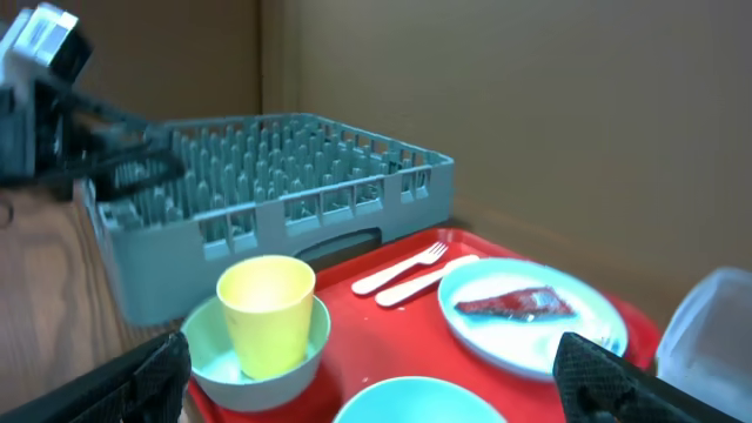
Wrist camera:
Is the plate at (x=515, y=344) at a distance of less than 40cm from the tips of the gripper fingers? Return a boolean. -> true
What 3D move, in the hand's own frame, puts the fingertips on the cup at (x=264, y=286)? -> left 9.3cm, down 12.3cm, forward 19.8cm
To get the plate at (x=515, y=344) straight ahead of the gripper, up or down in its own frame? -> down
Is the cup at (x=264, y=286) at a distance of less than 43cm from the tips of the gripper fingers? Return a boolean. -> true
